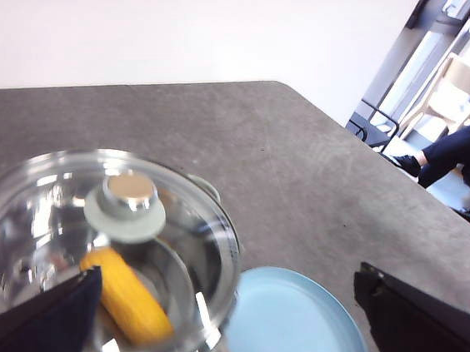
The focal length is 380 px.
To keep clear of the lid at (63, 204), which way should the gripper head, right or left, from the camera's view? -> Right
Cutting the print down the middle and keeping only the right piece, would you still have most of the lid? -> No
